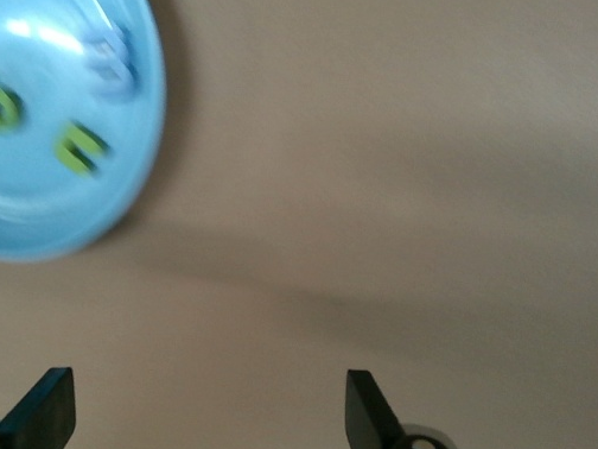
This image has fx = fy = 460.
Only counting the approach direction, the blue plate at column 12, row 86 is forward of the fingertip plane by 10.5 centimetres.
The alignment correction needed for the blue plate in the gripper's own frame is 11.7 centimetres left and 13.0 centimetres up.
